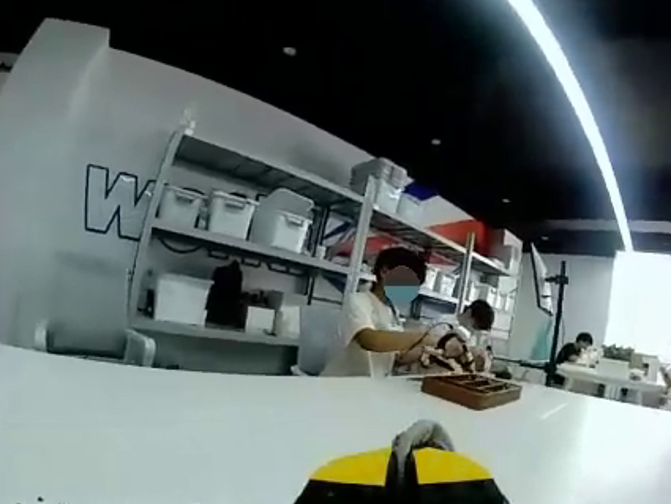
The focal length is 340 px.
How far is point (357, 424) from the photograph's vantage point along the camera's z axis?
2.209 feet

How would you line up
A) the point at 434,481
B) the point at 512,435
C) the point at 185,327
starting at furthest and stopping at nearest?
the point at 185,327, the point at 512,435, the point at 434,481

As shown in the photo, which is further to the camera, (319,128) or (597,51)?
(319,128)

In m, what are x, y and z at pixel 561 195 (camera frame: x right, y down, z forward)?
(2.766, -0.823, 3.473)

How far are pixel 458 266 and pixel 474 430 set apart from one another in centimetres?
333.7

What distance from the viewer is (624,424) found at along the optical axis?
0.703 metres

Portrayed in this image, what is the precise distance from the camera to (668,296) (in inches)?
126.16

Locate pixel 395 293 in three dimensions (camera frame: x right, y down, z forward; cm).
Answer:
(29.9, 20.4, 164.7)

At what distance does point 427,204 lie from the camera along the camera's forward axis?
397.3 centimetres

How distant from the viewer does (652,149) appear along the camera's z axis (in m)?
2.018

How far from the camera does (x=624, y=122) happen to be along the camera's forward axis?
77.04 inches

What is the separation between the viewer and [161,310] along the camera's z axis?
1841mm

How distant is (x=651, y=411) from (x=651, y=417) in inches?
7.22

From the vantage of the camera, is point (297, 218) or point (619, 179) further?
point (619, 179)

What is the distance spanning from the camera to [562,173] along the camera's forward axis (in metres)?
3.019

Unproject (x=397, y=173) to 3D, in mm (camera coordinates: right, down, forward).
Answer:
(509, -688, 2801)

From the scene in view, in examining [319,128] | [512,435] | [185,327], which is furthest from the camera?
[319,128]

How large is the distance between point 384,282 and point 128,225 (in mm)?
1850

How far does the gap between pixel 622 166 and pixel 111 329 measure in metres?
4.485

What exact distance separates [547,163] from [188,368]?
3.916m

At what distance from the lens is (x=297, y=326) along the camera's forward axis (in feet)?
8.129

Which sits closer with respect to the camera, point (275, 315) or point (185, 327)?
point (185, 327)

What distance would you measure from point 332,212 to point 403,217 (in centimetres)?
65.0
